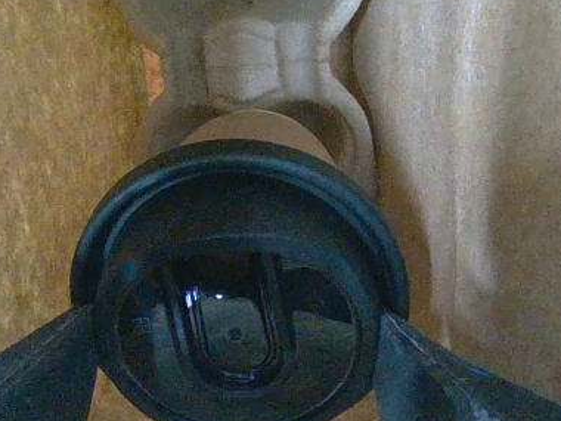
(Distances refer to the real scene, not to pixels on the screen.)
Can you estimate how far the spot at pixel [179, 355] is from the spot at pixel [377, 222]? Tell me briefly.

Straight line: 2.3 inches.

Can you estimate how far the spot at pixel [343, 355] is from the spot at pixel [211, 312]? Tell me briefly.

Straight line: 1.3 inches.

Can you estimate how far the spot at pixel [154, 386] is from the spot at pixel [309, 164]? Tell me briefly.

Straight line: 2.7 inches.

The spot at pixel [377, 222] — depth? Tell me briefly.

5.4 inches, roughly.

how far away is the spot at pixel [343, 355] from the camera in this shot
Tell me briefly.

Roughly 5.5 inches.

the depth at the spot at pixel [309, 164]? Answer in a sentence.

It's roughly 5.3 inches from the lens.

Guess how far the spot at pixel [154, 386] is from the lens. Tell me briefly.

Roughly 5.6 inches.

